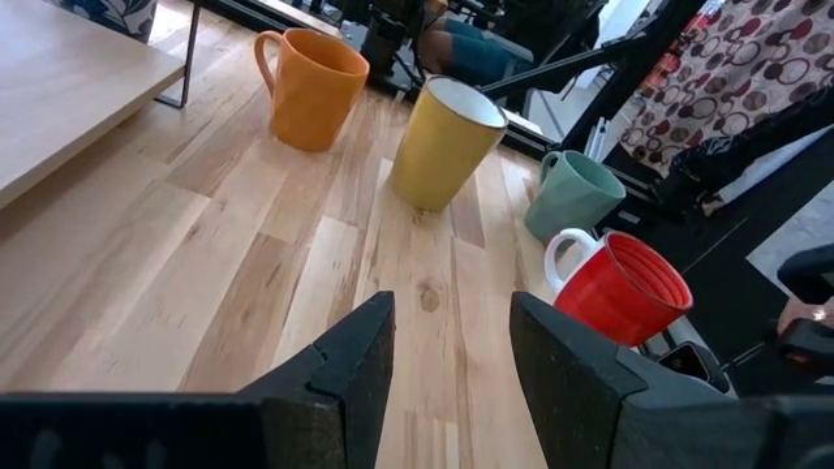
Q1. Trimming the image upward from its lower edge, which of the orange mug @ (x=317, y=82) or the green mug @ (x=583, y=190) is the first to be trimmed off?
A) the orange mug
B) the green mug
A1. B

Q2. Slicing the image top to bottom at a point between the orange mug @ (x=317, y=82) and the green mug @ (x=583, y=190), would the orange mug @ (x=317, y=82) be in the left or right half?
A) right
B) left
A2. B

Q3. If you slide a card upward over the picture from the bottom, which of the green mug @ (x=583, y=190) or the orange mug @ (x=317, y=82) disappears later?
A) the green mug
B) the orange mug
A3. B

Q4. If the two objects switched spots, which would shift left in the camera's view, the orange mug @ (x=317, y=82) or the green mug @ (x=583, y=190)?
A) the green mug
B) the orange mug
A4. A

